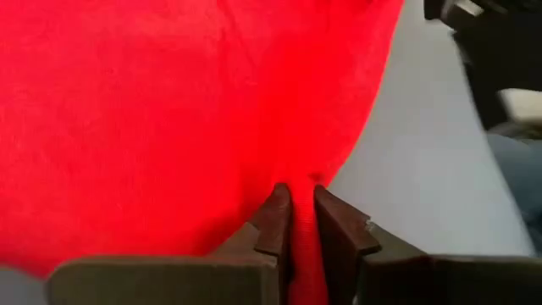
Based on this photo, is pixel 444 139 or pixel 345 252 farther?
pixel 444 139

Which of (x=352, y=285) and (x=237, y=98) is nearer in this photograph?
(x=352, y=285)

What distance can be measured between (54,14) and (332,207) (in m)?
0.163

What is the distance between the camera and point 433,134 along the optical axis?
164 mm

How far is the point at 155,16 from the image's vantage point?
0.499 ft

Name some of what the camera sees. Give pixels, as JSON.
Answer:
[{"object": "towel", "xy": [298, 181]}]

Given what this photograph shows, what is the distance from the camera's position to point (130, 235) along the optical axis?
10.8 centimetres

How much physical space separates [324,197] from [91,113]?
4.37 inches

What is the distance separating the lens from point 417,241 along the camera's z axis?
130mm

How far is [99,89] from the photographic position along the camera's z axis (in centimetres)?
13.1

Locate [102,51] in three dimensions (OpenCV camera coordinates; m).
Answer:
(-0.086, -0.053, 0.138)

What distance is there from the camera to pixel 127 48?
0.142 m

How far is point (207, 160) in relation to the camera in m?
0.132

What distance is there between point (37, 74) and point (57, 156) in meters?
0.043

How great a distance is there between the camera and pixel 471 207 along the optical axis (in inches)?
5.90

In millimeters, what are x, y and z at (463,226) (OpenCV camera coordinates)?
(100, 37, 142)

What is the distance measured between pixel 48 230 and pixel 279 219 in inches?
3.57

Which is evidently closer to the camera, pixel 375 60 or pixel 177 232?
pixel 177 232
